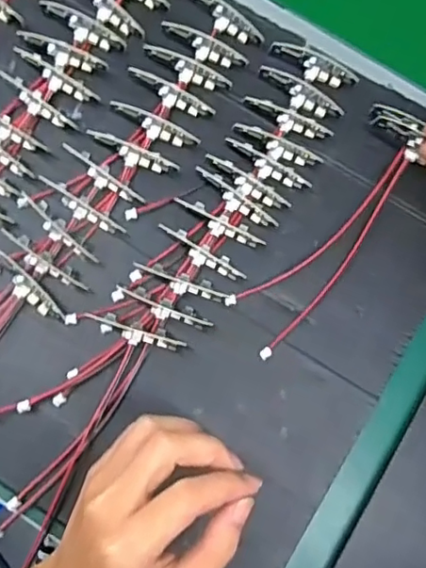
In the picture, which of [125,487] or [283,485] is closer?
[125,487]

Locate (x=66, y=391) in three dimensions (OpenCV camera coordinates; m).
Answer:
(-0.091, 0.067, 0.366)

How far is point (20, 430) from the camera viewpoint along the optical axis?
1.200 ft

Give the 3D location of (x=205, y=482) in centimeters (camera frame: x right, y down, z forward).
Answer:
(-0.4, 9.7, 28.8)

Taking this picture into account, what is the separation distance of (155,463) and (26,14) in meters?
0.338

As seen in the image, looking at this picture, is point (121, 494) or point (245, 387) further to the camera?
point (245, 387)

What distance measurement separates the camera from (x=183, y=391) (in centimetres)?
37.4

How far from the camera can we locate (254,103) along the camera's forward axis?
1.301 feet

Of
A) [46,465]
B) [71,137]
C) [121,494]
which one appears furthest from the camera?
[71,137]

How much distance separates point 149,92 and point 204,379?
0.661 feet

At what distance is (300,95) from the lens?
0.408 m

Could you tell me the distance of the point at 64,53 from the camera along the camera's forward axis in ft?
1.322

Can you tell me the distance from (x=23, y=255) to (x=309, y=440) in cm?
21.8

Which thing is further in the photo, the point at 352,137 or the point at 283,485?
the point at 352,137

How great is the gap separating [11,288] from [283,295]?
0.573 feet

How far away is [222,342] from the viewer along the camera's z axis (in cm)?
37.9

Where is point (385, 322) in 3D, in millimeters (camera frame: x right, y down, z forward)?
(115, 26, 395)

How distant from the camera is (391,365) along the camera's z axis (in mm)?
389

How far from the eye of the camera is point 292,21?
44.2 centimetres

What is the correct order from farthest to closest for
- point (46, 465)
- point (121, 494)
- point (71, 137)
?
point (71, 137) → point (46, 465) → point (121, 494)

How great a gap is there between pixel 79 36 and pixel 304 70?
6.29 inches

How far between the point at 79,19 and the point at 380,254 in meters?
0.260

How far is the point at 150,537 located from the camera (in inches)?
10.79
